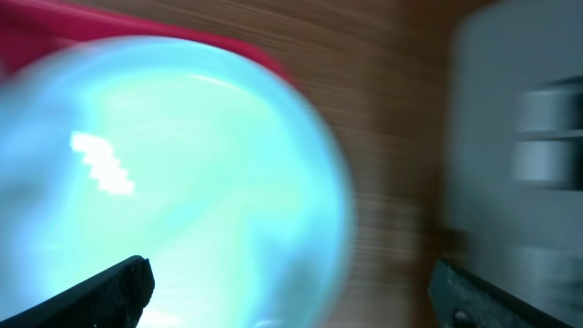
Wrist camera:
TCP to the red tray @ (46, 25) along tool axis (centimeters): 10
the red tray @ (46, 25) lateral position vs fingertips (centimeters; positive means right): -13
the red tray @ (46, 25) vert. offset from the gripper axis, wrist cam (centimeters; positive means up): 7
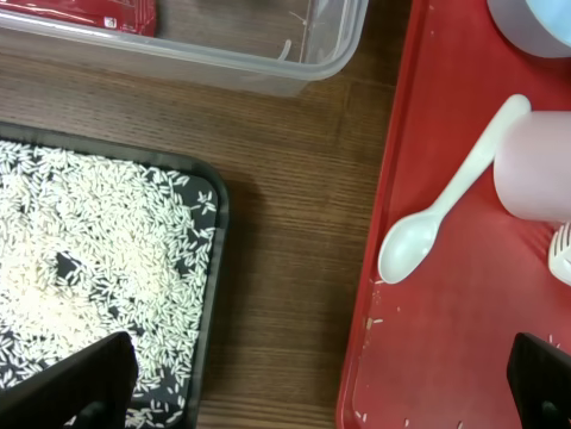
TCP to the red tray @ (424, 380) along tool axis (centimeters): 13
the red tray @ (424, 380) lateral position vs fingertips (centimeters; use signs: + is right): 7
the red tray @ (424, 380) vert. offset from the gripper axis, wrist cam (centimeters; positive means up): -16
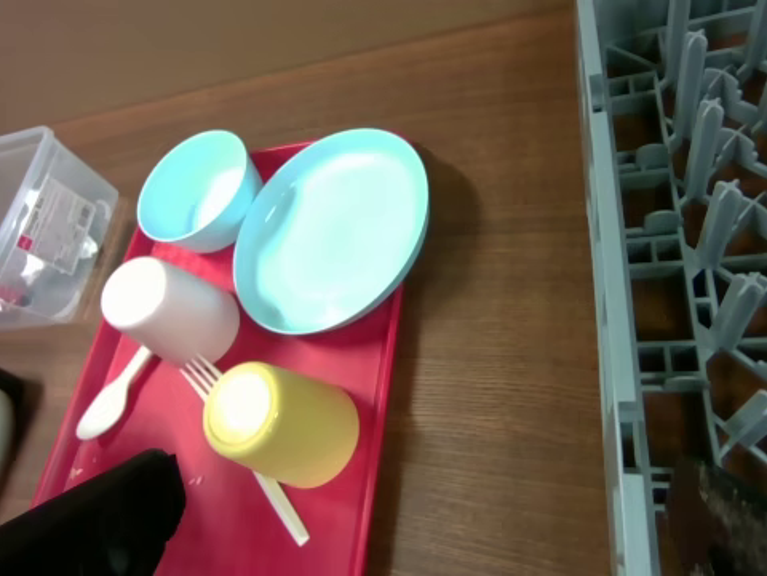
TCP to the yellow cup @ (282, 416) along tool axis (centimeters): 16
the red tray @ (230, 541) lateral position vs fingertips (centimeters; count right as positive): -13
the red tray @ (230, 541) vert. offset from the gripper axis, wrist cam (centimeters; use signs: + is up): -24
